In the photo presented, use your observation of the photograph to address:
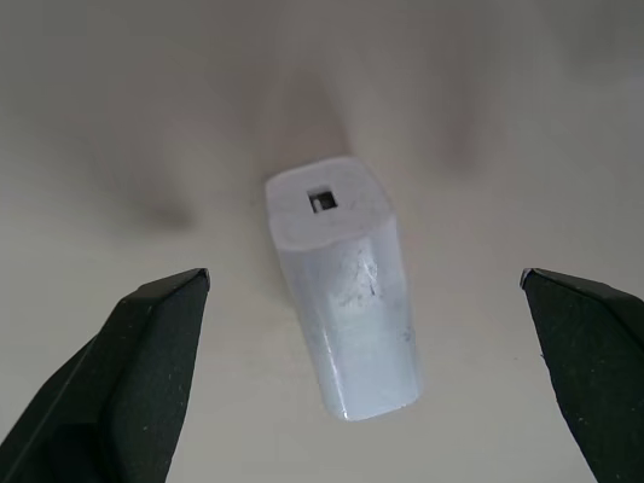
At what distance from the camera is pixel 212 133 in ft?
0.35

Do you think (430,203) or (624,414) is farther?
(430,203)

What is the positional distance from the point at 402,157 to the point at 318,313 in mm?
44

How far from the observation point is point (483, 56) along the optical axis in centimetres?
10.7

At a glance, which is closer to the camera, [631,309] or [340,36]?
[631,309]

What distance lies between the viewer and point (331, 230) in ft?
0.31

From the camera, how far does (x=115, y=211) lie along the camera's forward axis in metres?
0.11

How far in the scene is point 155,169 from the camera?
0.356 ft

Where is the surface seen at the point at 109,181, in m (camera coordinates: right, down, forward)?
(-0.048, -0.014, 0.108)

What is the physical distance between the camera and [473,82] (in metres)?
0.11

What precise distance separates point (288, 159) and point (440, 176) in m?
0.04

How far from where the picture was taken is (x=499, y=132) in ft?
0.38

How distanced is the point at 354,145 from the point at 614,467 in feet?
0.27

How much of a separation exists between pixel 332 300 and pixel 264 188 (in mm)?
34

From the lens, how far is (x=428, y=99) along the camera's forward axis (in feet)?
0.36

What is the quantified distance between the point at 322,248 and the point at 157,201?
45mm

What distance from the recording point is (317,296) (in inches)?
3.88

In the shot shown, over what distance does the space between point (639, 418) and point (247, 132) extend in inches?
3.57

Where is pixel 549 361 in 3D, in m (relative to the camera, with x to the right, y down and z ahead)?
(0.045, 0.024, 0.093)

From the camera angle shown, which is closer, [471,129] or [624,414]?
[624,414]

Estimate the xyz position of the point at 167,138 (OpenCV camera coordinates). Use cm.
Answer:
(-3.4, -2.3, 10.6)
